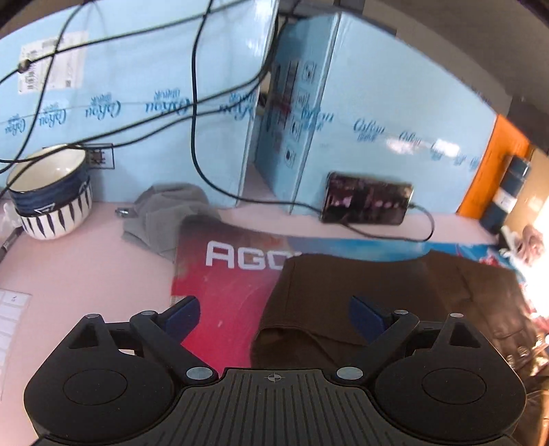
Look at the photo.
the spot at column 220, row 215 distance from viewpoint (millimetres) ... 298
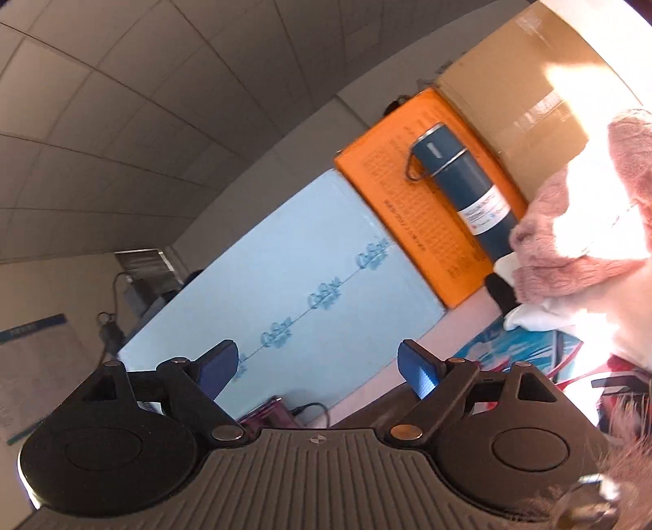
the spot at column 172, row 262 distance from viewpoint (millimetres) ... 4088
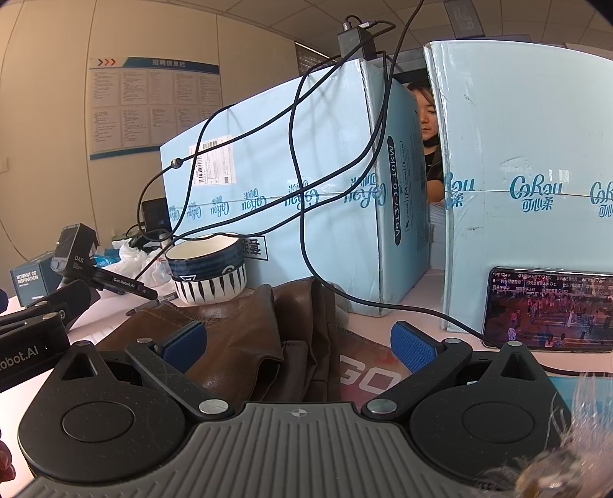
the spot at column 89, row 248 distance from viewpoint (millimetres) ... 335
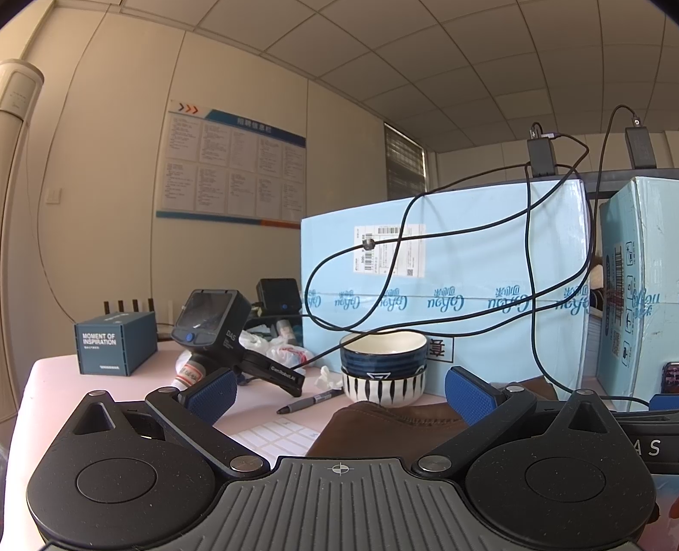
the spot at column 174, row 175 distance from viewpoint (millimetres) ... 1620
